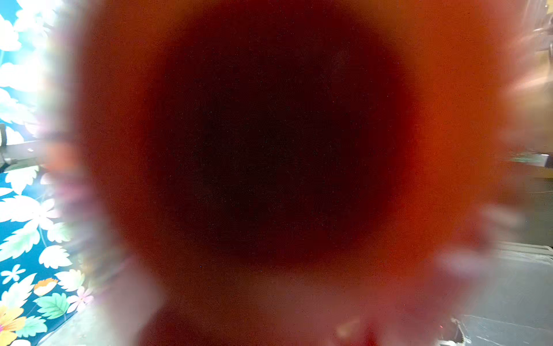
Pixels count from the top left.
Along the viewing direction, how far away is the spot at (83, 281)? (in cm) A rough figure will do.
Around 54 centimetres.
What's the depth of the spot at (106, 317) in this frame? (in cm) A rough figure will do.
Around 9 centimetres.
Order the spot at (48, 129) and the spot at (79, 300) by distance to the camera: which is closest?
The spot at (48, 129).
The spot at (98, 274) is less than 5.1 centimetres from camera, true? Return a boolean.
False
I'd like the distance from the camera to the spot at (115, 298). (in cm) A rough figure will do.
Around 9 centimetres.
